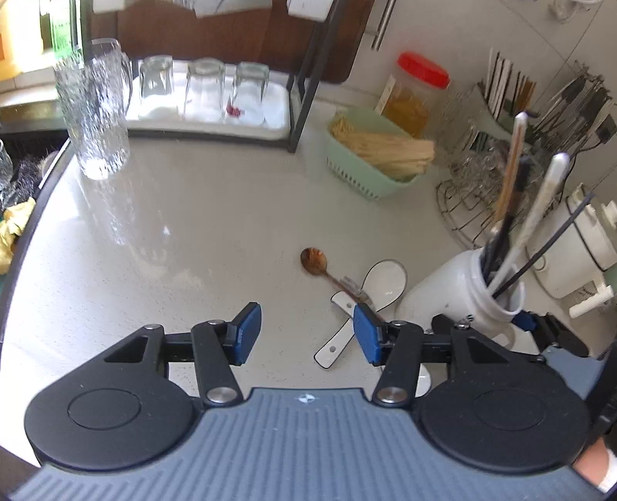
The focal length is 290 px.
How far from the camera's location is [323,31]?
25.8 centimetres

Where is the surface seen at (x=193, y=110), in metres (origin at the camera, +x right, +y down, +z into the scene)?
(-0.168, -0.193, 0.368)

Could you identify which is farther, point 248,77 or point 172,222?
point 248,77

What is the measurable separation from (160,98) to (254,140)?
170 mm

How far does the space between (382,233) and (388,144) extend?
0.119 metres

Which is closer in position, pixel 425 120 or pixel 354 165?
pixel 354 165

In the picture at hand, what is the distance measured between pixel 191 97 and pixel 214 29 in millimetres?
109

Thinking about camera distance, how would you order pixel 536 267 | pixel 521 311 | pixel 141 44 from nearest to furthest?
pixel 521 311, pixel 141 44, pixel 536 267

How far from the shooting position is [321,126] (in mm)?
460

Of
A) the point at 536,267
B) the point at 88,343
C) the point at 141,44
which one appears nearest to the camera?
the point at 88,343

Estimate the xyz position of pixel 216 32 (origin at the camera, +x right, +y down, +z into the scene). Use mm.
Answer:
(-126, -288, 305)

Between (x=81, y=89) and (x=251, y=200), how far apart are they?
0.792 ft

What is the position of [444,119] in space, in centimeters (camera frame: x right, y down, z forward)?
(24.6, -22.2, 44.7)

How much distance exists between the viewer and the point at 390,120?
0.441 m

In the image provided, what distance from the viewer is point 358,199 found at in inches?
15.27

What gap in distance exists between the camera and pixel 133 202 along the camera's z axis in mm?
288

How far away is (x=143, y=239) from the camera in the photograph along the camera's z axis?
27.1cm

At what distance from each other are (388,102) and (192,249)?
0.377 m

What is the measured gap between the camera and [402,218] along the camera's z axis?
395 mm

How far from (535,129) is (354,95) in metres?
0.419

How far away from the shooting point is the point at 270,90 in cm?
45.0

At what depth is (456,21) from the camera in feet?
1.112
